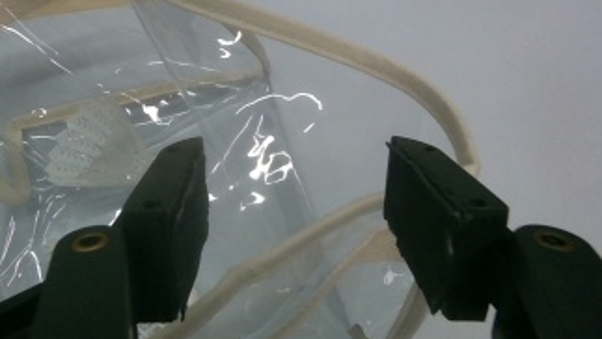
To grasp the white shuttlecock at (x=99, y=157), the gripper must open about 57 mm.
In this image, the depth of the white shuttlecock at (x=99, y=157) is roughly 270 mm.
